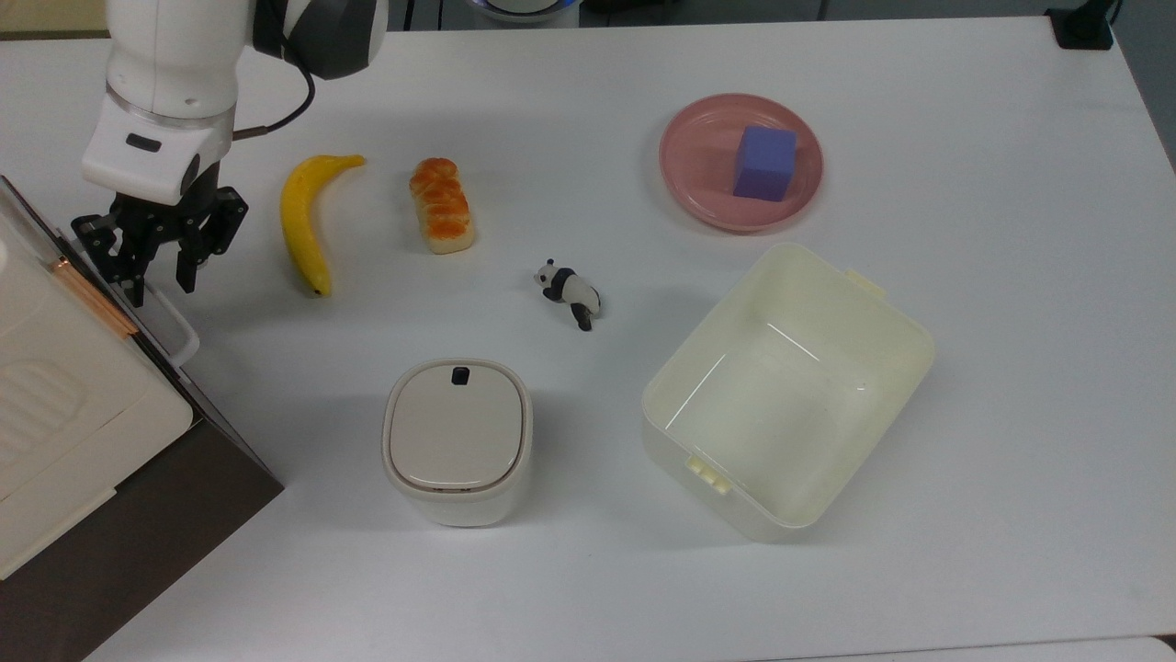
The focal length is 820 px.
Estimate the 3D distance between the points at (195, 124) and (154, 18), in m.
0.082
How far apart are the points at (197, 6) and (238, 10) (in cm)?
3.0
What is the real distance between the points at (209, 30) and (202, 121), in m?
0.074
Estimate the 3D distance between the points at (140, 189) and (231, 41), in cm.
11.9
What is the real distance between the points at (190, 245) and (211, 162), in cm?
12.5
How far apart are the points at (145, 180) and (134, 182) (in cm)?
0.7
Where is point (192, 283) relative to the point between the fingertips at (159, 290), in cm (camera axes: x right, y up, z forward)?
2.7, 0.6, 0.7
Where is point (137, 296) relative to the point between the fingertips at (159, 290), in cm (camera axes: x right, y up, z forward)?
-0.4, -0.7, -3.0
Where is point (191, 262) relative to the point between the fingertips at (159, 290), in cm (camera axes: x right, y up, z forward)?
3.4, 2.4, -1.0
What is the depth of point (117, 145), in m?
0.561
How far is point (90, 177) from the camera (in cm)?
55.7
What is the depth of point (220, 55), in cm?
55.6
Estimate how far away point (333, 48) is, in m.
0.620
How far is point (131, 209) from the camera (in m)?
0.646
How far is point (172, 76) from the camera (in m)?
0.552
